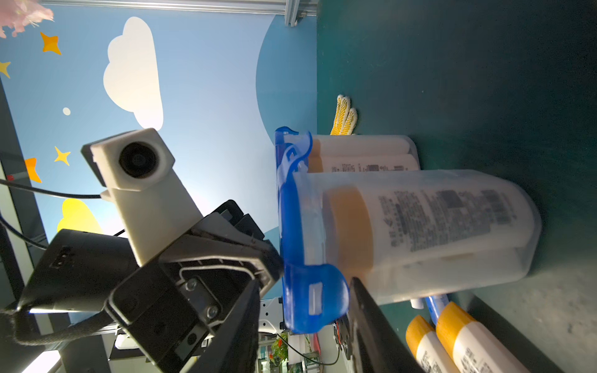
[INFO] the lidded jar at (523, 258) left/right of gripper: right
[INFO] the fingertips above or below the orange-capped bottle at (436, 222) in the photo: below
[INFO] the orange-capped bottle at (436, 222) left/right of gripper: right
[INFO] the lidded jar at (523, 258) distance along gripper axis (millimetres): 26
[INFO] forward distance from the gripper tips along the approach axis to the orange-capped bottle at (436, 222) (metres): 0.028
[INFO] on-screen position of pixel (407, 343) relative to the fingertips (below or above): below
